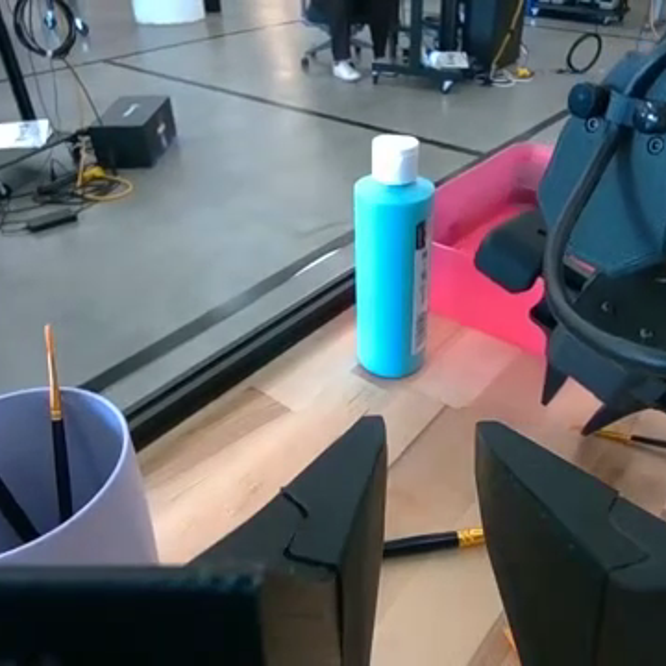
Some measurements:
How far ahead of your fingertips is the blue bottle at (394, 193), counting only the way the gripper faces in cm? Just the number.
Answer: 26.6
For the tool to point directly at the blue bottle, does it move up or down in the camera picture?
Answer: up
